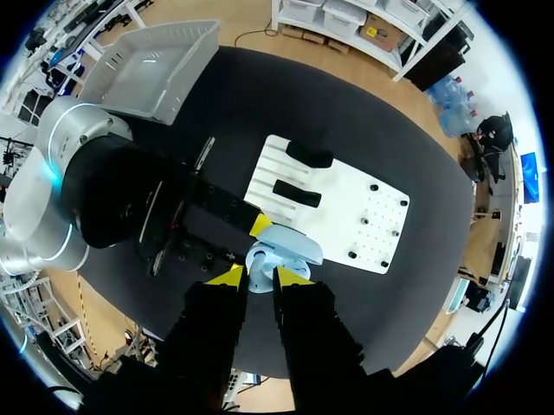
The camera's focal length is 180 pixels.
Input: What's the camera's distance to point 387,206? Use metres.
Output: 0.279 m
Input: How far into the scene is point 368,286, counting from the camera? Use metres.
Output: 0.284 m
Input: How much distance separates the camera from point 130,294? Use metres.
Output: 0.287 m
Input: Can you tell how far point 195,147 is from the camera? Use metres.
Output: 0.286 m
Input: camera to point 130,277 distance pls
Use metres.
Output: 0.287 m
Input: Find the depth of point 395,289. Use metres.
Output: 0.284 m
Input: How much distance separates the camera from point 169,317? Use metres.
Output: 0.286 m
